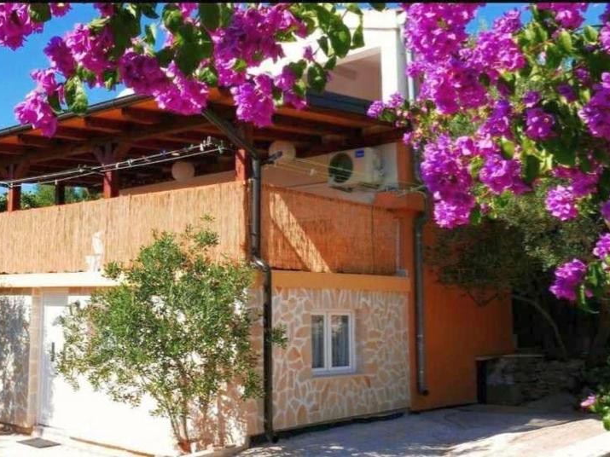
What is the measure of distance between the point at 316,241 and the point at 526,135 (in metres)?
7.73

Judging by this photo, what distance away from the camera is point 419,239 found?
13.4 m

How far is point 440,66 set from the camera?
4384 mm

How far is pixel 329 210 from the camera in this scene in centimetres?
1181

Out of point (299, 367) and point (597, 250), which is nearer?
point (597, 250)

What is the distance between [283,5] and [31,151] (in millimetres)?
12092

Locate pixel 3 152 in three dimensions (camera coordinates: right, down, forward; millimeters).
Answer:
(-5791, -1468, 15232)

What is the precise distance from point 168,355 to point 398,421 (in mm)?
4390

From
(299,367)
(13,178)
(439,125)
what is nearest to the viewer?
(439,125)

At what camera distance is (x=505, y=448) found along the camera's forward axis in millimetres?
10115

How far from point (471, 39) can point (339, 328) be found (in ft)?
25.0

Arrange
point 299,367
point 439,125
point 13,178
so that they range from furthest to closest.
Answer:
1. point 13,178
2. point 299,367
3. point 439,125

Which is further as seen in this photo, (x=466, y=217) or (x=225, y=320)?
(x=225, y=320)

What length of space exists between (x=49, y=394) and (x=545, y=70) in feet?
34.4

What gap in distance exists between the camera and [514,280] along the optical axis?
13.3 m

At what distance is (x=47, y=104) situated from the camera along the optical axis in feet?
14.8

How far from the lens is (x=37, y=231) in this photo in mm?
13341

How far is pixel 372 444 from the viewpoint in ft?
34.5

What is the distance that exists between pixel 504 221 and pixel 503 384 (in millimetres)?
3471

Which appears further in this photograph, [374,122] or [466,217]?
[374,122]

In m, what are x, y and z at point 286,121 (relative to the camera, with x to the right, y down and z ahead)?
(-0.29, -1.67, 12.42)

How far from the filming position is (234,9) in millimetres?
3934

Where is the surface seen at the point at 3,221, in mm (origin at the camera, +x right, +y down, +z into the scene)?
(-5394, -130, 14190)
